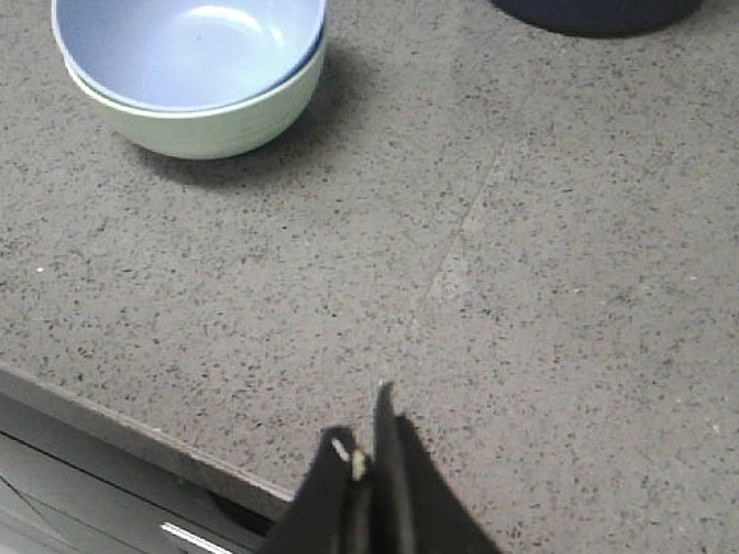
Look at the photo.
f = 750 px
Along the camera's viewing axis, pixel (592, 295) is 351 millimeters out.
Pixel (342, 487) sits 91 millimeters from the camera.
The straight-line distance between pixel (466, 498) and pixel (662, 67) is 295 millimeters.
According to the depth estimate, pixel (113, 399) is 320 millimeters from the camera.
